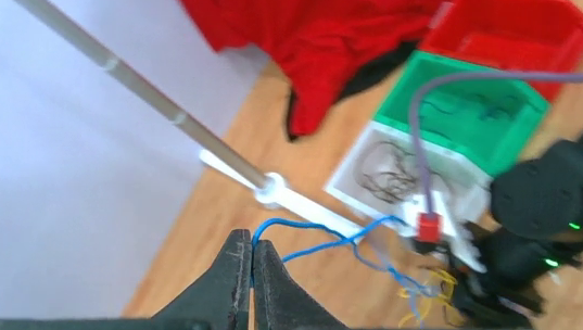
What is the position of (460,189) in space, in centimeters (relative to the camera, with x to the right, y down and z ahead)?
(22.4, 3.3, 64.2)

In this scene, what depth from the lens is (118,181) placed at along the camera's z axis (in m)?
0.766

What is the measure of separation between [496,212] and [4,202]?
625 mm

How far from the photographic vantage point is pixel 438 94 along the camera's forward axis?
728mm

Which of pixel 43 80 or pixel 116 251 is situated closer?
pixel 43 80

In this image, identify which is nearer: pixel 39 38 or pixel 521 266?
pixel 521 266

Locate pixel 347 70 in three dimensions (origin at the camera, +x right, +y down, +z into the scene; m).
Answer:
(0.093, -0.160, 0.812)

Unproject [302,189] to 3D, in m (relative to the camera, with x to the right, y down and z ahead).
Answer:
(0.016, 0.041, 0.773)

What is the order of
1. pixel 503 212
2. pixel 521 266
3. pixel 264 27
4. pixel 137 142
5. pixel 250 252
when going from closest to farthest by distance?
pixel 250 252 → pixel 503 212 → pixel 521 266 → pixel 137 142 → pixel 264 27

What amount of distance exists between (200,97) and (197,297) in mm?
795

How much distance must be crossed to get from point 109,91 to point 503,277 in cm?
59.7

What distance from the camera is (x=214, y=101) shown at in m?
0.885

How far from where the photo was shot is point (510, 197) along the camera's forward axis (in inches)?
13.69

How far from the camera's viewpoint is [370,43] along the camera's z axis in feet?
2.657

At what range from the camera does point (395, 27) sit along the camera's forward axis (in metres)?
0.797

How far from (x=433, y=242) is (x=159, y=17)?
57.5 cm

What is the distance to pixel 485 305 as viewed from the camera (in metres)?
0.408

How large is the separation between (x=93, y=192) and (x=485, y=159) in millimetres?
587

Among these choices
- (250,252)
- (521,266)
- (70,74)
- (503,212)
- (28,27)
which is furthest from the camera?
(70,74)

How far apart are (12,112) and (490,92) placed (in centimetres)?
64.8

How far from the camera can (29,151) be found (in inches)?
25.39

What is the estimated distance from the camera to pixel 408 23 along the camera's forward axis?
0.785 meters

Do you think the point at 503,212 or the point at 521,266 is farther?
the point at 521,266
